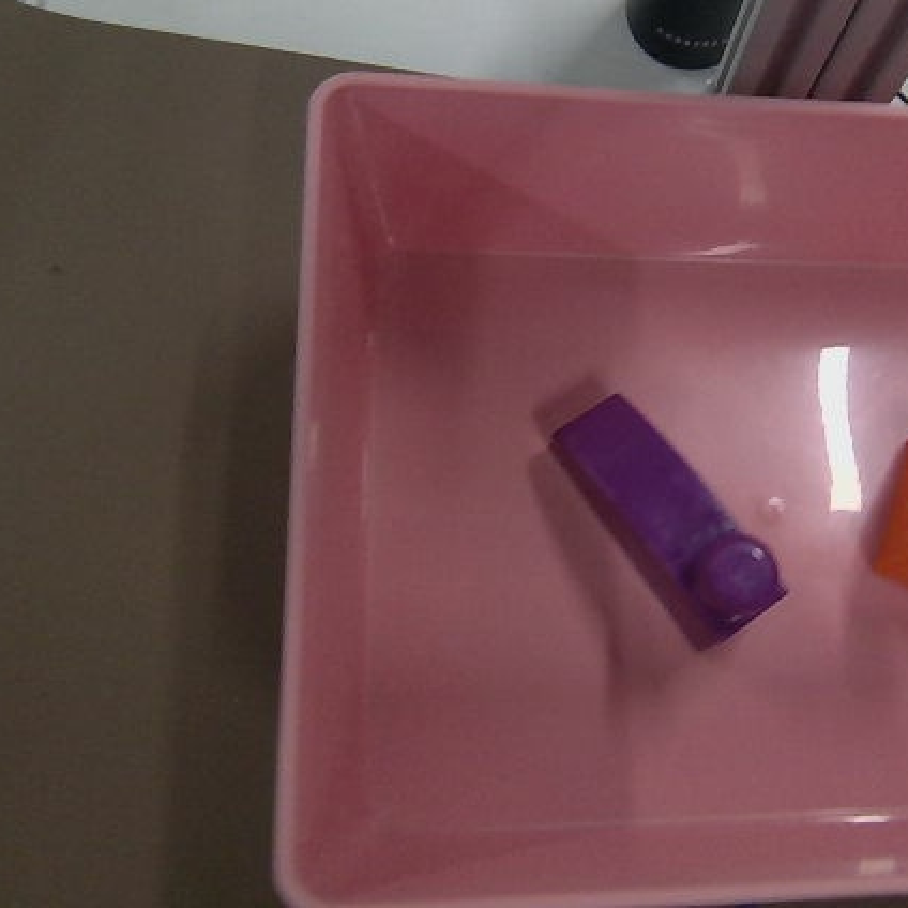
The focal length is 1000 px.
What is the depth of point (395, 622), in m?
0.35
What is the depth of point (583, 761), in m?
0.35
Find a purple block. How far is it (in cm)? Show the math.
Location: (647, 491)
Opposite edges: (592, 409), (749, 620)
Apparent span = sqrt((749 - 592)^2 + (620 - 409)^2) = 263 px
Actual span ≈ 9.5 cm
Depth = focal length * actual span / apparent span = 1000 * 9.5 / 263 = 36.1 cm
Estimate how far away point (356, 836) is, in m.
0.32
